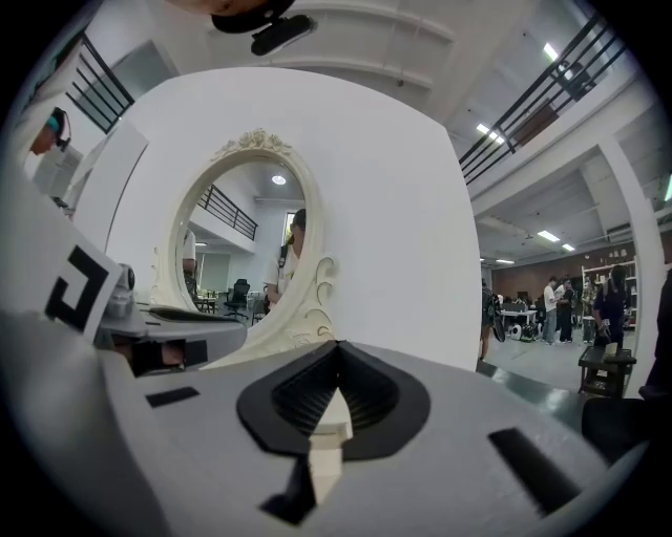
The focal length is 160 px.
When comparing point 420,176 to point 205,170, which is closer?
point 205,170

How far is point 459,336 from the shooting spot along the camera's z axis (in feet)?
1.520

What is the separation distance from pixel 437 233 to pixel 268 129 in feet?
2.368

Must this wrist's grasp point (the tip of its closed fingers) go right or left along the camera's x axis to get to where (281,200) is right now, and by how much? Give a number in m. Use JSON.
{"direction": "left", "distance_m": 0.167}

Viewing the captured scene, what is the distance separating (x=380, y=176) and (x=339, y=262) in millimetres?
331

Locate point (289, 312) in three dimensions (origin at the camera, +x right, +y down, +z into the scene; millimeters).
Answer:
(-120, 116, 365)

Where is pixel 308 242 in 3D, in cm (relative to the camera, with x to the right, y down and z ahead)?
(-7.7, -5.4, 39.2)

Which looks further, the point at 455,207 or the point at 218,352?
the point at 455,207

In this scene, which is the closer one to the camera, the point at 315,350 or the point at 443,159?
the point at 315,350

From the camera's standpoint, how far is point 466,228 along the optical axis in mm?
530

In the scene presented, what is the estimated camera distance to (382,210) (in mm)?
470

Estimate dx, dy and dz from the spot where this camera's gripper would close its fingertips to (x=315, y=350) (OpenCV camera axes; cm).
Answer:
(-0.8, 0.3, -1.2)

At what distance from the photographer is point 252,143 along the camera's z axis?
0.414 m

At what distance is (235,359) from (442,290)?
66.1cm

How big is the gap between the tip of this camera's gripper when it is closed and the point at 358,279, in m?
0.329

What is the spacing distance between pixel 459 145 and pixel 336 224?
5.686 metres

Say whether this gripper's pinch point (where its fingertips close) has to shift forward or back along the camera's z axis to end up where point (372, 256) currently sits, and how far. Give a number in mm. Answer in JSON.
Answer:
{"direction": "forward", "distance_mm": 337}

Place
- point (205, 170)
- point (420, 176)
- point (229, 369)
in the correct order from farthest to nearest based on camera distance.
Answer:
1. point (420, 176)
2. point (205, 170)
3. point (229, 369)

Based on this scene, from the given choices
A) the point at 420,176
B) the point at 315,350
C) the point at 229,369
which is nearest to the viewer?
the point at 229,369

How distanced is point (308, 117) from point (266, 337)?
78.1cm

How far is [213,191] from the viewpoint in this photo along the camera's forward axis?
447mm

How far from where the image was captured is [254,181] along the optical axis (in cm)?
46.6

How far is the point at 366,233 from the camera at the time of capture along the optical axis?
449mm

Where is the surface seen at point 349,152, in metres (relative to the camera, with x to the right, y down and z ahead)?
(0.036, -0.390, 0.484)

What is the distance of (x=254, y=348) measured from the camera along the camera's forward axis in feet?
1.139

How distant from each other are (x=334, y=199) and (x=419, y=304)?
16.34 inches

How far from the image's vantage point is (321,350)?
0.311 ft
